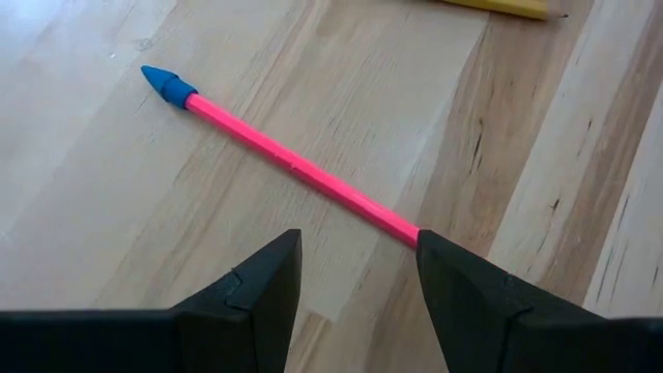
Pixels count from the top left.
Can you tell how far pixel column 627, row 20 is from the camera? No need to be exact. approximately 17 cm
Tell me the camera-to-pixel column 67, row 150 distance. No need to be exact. approximately 14 cm
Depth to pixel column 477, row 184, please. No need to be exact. approximately 15 cm
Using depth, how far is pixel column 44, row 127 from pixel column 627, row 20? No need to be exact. approximately 28 cm
